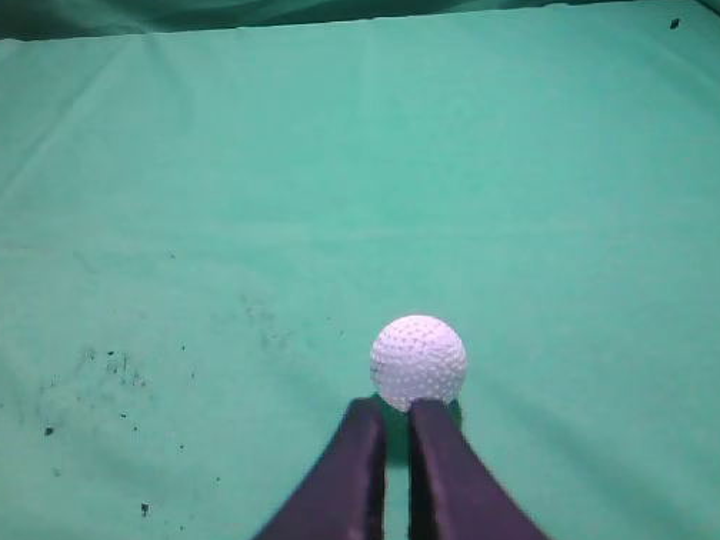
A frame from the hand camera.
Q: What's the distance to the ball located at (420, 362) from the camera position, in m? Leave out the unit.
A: 0.273
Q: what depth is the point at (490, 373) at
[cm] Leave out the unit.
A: 30.9
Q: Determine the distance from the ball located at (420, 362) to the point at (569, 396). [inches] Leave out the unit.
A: 2.7
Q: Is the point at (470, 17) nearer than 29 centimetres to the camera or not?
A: No.
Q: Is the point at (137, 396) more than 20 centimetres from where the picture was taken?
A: Yes.
